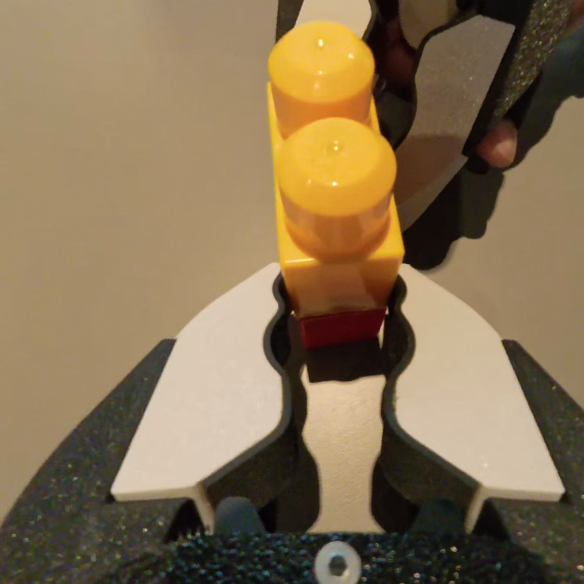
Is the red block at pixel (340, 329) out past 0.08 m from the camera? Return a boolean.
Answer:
True
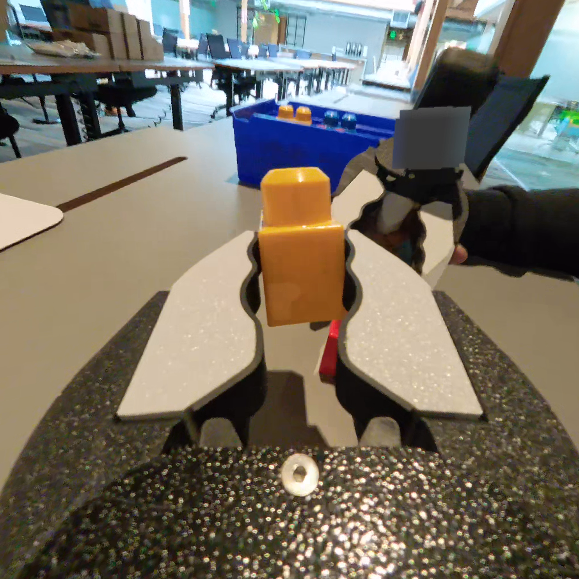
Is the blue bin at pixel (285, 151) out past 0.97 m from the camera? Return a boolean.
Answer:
False
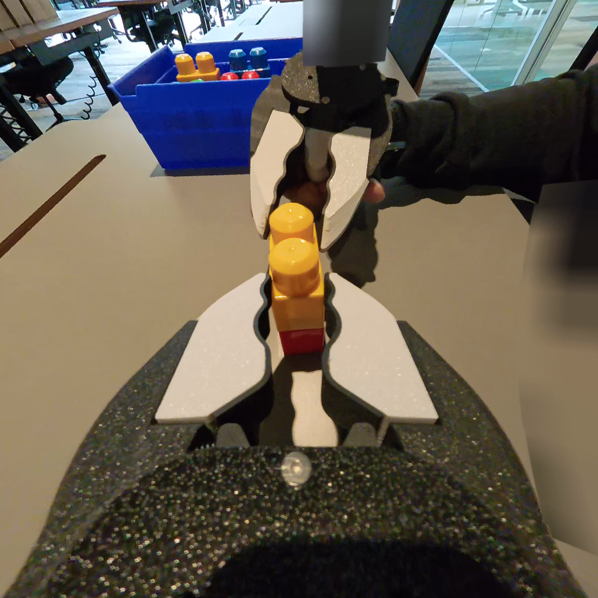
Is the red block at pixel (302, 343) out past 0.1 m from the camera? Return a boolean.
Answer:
True
